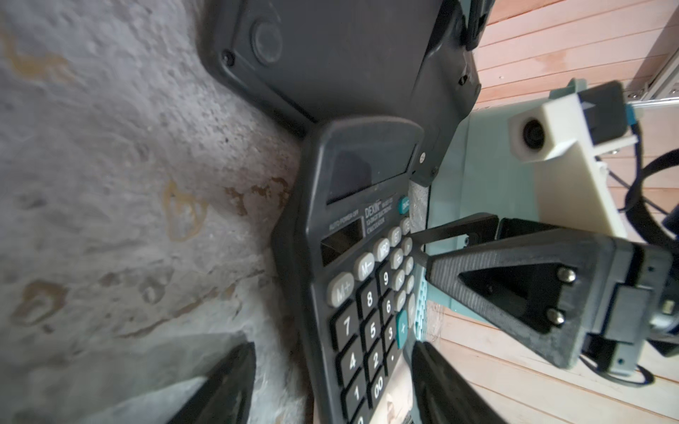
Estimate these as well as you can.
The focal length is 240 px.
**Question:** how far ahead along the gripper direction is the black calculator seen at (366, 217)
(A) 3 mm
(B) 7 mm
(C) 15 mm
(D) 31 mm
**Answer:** D

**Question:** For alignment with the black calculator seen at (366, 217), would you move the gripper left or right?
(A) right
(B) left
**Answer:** A

